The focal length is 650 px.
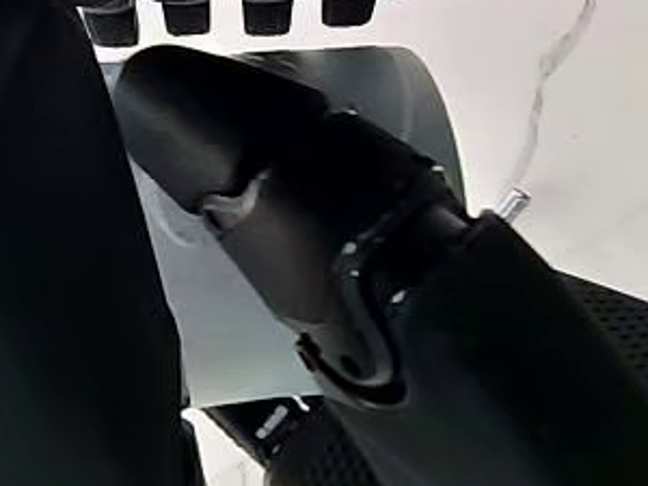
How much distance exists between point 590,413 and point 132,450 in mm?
51

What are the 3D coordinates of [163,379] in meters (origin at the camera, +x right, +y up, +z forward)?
(-0.018, -0.015, 0.072)

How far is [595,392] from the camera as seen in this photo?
8.4 cm

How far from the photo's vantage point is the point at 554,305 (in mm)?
86

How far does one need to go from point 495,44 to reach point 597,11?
8.7cm

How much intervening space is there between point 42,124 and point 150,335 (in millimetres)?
26

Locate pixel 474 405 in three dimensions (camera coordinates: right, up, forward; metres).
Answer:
(0.017, -0.018, 0.083)

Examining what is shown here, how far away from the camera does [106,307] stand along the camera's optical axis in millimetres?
62

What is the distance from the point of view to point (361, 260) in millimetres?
84

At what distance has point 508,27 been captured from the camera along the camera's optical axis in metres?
0.638

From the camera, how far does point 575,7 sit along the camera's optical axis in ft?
2.034

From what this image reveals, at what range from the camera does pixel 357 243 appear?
0.085 metres

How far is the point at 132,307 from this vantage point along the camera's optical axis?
0.216 ft

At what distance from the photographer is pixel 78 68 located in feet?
0.186

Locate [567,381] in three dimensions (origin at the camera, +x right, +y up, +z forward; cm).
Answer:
(2.7, -1.5, 8.3)
